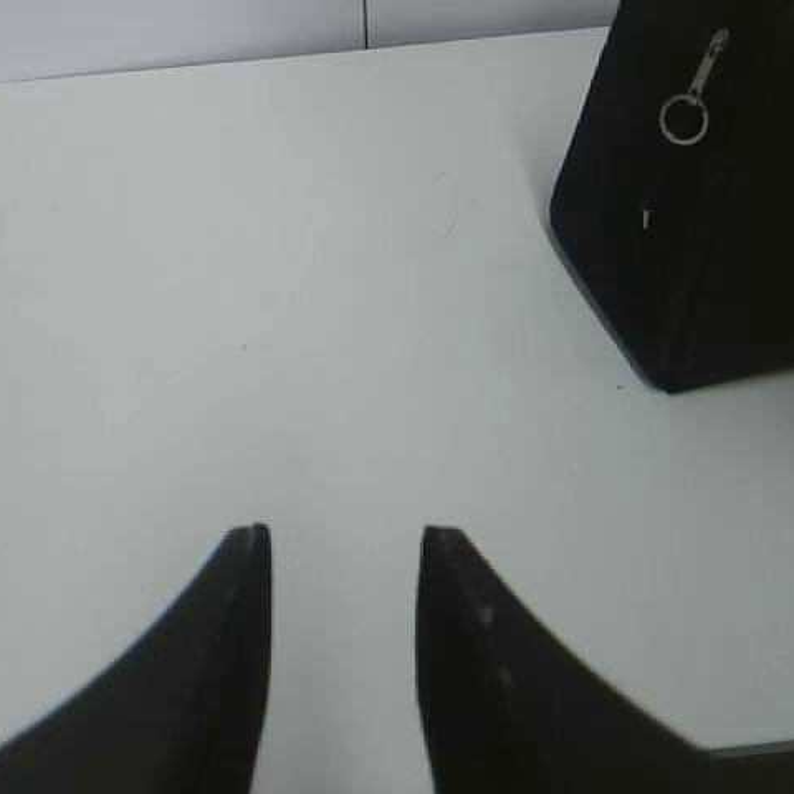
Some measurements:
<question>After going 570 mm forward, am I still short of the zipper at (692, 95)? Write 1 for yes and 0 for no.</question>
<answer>0</answer>
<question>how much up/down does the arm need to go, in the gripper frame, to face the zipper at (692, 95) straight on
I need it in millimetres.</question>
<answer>In the wrist camera image, the vertical offset of the zipper at (692, 95) from the gripper's pointing line is 62 mm up.</answer>
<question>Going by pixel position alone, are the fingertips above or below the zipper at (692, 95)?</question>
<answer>The fingertips appear below the zipper at (692, 95) in the frame.</answer>
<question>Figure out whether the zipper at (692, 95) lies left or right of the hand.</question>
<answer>In this image, the zipper at (692, 95) sits on the gripper's right.</answer>
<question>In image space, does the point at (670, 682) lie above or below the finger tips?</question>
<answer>The point at (670, 682) appears below the finger tips in the image.</answer>
